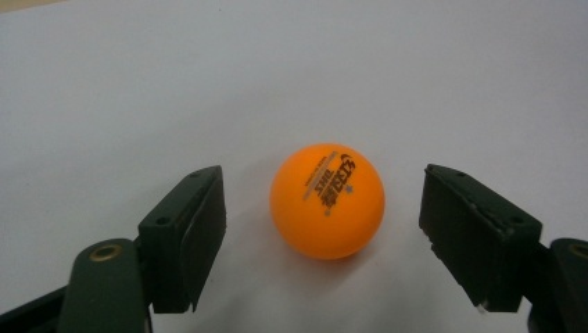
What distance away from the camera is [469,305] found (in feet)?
0.369

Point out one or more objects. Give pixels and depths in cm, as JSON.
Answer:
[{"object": "ball", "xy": [327, 201], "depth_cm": 8.8}]

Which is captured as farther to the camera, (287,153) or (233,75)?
(233,75)

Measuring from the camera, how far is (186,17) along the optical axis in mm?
190

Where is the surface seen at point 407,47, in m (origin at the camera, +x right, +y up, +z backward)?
(0.074, 0.078, -0.198)

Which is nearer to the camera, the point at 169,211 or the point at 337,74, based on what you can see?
the point at 169,211

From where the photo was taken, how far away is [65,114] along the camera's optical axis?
0.141m

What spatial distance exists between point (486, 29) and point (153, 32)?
0.755 ft

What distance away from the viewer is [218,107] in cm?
15.3

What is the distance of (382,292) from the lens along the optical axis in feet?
0.368

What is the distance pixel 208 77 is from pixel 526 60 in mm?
211

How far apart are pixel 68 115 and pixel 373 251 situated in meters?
0.151

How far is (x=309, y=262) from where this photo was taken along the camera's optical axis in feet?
0.379

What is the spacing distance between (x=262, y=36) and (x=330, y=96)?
62 mm

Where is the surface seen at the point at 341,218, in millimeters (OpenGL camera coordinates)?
(14, -15, -89)

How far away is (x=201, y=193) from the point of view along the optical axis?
0.079 m

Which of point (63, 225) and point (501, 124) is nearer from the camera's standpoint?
point (63, 225)

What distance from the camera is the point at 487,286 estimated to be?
68mm
